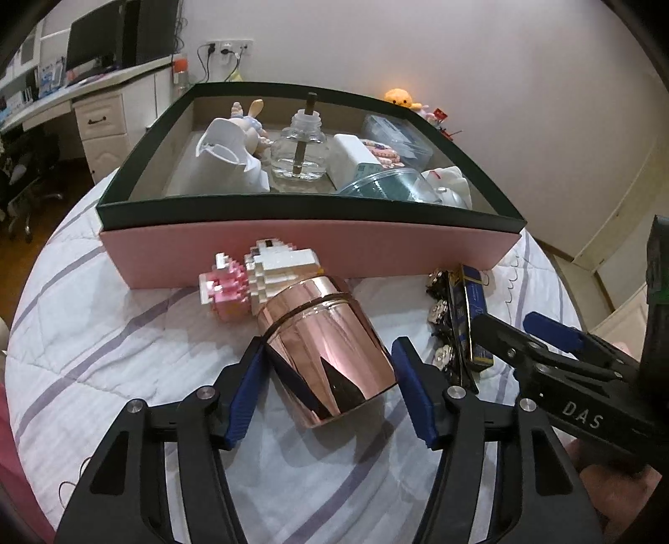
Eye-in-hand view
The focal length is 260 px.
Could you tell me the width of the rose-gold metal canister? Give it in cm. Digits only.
4
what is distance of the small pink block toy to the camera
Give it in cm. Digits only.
10
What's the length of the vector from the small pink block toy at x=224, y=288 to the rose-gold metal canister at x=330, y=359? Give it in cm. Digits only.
5
